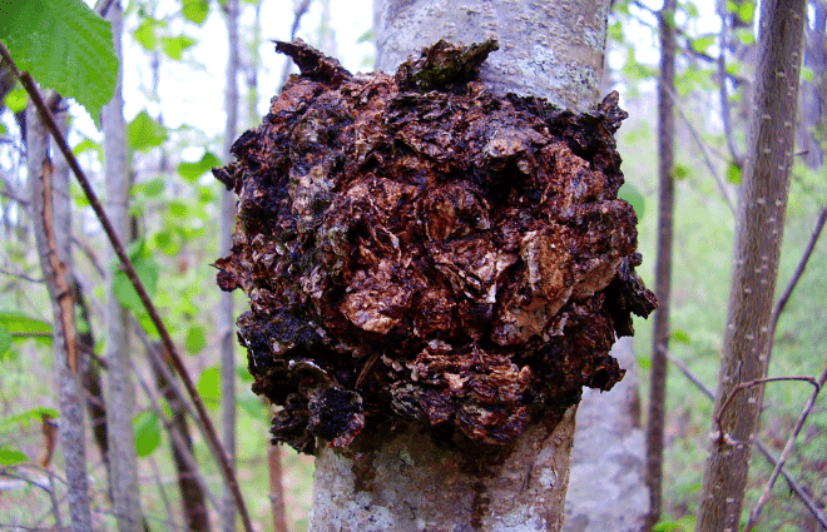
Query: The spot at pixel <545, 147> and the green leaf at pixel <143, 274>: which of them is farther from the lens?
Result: the green leaf at pixel <143, 274>
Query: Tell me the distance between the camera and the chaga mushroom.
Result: 336 mm
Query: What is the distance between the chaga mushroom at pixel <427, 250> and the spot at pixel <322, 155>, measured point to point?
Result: 84 mm
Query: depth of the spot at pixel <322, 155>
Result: 358 mm
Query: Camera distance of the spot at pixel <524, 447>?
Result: 352 mm
